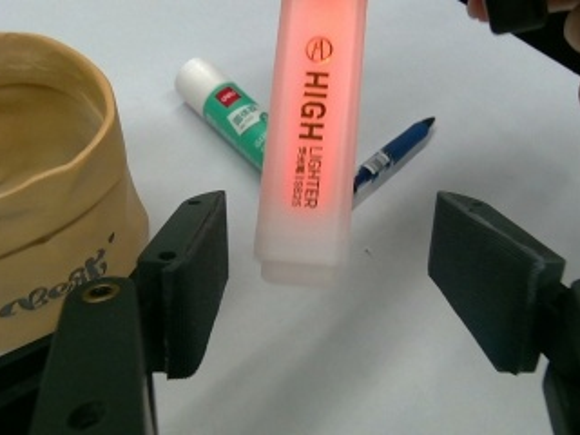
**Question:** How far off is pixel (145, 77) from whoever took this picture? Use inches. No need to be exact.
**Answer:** 9

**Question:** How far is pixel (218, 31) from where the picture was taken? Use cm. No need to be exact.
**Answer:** 27

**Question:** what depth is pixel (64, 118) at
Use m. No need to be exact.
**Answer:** 0.15

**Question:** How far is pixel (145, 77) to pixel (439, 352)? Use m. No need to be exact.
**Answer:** 0.22

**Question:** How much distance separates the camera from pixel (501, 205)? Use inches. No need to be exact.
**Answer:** 9

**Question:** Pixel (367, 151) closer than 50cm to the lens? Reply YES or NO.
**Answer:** YES

